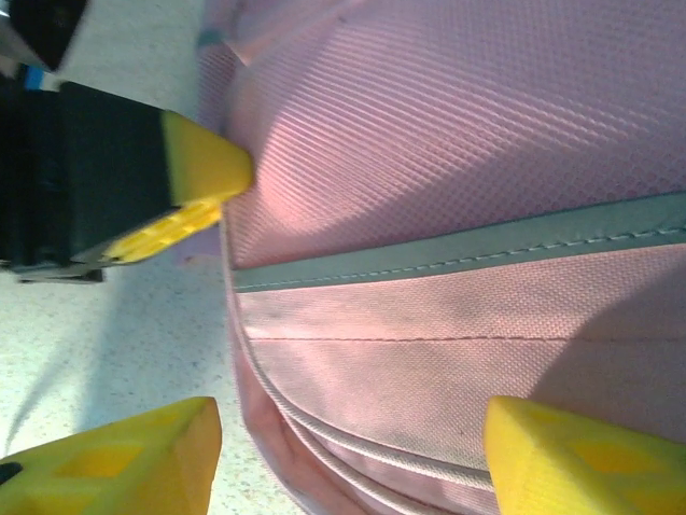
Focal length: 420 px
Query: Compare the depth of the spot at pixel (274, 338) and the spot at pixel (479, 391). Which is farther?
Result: My answer is the spot at pixel (274, 338).
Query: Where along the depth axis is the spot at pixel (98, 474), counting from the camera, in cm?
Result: It's 7.1 cm away.
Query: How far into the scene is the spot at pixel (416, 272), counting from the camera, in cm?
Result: 12.2 cm.
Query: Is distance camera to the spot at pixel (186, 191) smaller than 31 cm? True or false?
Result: True.
